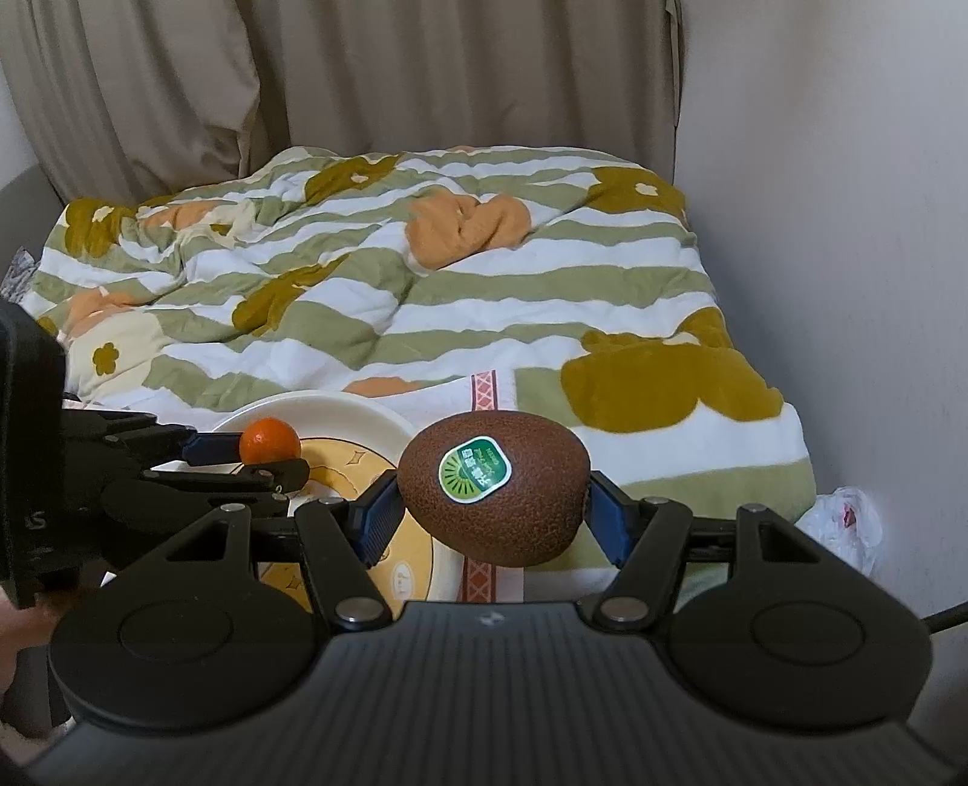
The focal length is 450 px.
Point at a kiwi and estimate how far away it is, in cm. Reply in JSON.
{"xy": [533, 503], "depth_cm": 11.1}
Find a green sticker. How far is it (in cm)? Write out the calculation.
Pixel: (475, 469)
Opposite edges: (442, 488), (504, 453)
Size in pixels = √((504 − 442)² + (488 − 453)²) = 71 px
Physical size ≈ 1.9 cm
Distance = focal length × physical size ÷ size in pixels = 450 × 1.9 ÷ 71 = 12.0 cm
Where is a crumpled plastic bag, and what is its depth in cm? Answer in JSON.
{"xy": [846, 520], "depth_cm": 43.2}
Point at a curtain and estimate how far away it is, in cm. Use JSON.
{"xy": [422, 78], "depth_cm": 103.4}
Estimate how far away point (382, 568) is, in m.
0.221
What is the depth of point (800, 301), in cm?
59.9
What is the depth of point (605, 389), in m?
0.427
